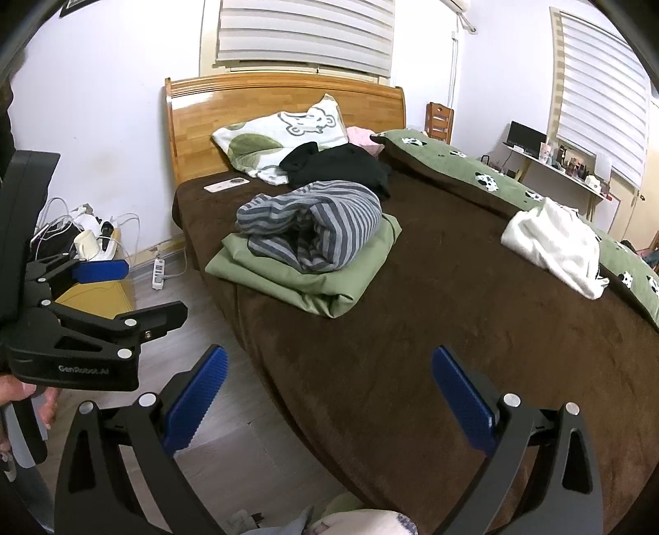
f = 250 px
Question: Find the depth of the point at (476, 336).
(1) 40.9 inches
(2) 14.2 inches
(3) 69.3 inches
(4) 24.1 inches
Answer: 2

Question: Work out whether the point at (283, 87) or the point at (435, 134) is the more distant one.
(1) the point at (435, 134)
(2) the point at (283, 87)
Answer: 1

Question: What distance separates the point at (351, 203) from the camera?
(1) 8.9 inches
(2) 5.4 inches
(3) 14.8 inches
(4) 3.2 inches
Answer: 3

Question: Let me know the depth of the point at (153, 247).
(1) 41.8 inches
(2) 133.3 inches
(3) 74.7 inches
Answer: 1

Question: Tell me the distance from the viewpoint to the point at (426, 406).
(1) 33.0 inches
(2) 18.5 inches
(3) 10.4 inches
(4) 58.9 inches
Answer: 3

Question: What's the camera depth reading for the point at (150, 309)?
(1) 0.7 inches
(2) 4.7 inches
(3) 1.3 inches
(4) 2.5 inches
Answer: 2

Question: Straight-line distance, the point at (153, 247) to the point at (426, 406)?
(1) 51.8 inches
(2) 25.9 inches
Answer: 1

